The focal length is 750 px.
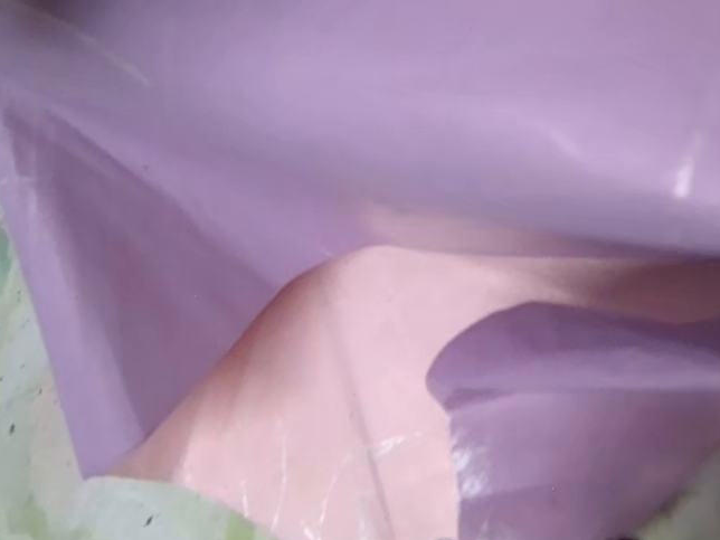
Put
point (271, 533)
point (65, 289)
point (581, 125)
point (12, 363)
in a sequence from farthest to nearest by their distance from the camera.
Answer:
point (12, 363) > point (271, 533) > point (65, 289) > point (581, 125)

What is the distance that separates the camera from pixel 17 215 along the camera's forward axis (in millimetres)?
143

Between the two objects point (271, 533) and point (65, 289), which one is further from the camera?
point (271, 533)

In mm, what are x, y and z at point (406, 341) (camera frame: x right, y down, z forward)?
(11, 13, 160)

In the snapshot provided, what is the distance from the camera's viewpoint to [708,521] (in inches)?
4.62

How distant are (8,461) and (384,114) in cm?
20.0

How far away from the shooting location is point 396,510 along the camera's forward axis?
156 mm

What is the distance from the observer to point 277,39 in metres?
0.081

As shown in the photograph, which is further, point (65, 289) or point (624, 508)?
point (65, 289)

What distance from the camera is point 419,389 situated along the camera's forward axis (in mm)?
156

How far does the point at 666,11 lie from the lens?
2.05 inches

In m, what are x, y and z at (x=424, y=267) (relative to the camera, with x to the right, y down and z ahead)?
(0.015, -0.001, 0.160)

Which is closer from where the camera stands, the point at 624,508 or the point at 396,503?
the point at 624,508

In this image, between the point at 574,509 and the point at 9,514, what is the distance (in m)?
0.166

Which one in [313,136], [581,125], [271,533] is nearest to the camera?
[581,125]

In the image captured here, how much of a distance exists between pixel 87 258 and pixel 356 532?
2.77 inches

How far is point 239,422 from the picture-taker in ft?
0.612

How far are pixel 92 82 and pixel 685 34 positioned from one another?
0.083 metres

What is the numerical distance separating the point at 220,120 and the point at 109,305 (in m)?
0.064

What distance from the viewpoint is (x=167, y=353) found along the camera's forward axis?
15.8 centimetres

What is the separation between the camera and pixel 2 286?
0.848ft

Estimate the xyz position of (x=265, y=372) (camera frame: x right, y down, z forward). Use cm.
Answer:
(-1.9, 2.0, 18.4)
